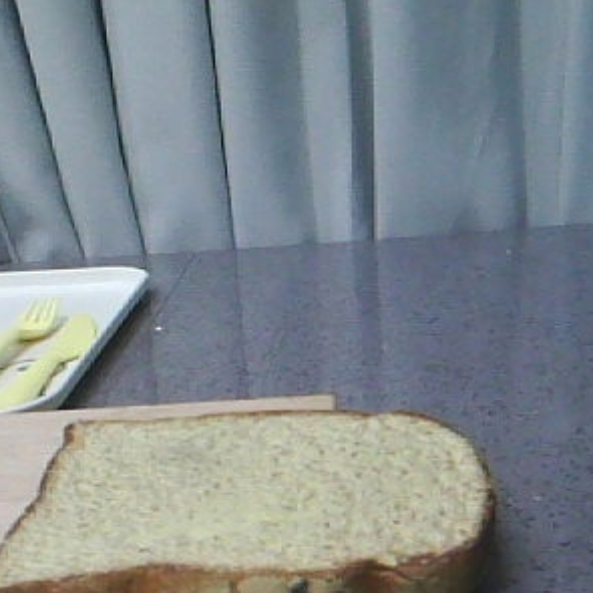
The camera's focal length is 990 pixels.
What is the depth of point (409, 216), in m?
0.74
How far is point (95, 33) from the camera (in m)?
0.72
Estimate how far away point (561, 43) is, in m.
0.67
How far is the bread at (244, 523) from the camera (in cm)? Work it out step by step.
Actual size ≈ 14.0 cm
Edges: (5, 536), (493, 511)
Size in pixels = √((493 - 5)² + (536 - 511)²) = 489 px
Depth = focal length · actual size / size in pixels = 990 · 14.0 / 489 = 28.3 cm
